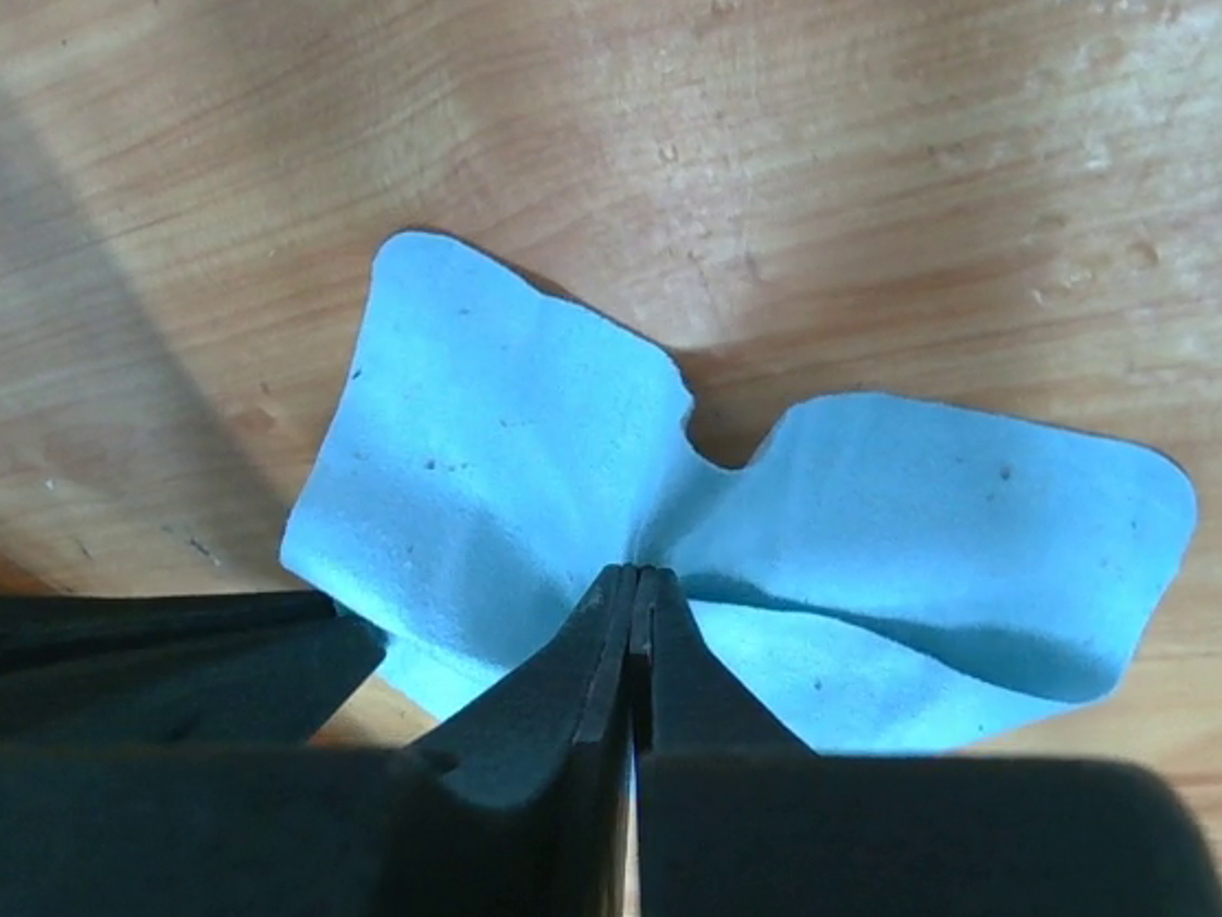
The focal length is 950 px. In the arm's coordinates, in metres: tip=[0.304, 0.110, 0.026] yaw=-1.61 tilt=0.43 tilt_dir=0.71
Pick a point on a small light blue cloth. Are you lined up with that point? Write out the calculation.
Small light blue cloth: pixel (929, 560)
Where the gripper would land: (660, 557)
Error right in the picture ≈ 0.043 m
Error up in the picture ≈ 0.013 m
Picture right, in the arm's axes = (cos(yaw), sin(yaw)) = (cos(-1.61), sin(-1.61)) = (-0.039, -0.999)
Picture up, in the arm's axes = (-sin(yaw), cos(yaw)) = (0.999, -0.039)
Move = error right * picture right + error up * picture up = 0.043 * (-0.039, -0.999) + 0.013 * (0.999, -0.039) = (0.011, -0.043) m
Goal = tip + move = (0.304, 0.110) + (0.011, -0.043) = (0.315, 0.067) m
Distance to move = sqrt(0.011^2 + (-0.043)^2) = 0.044 m
Lined up (within 0.02 m)? 0.044 >= 0.02, so no
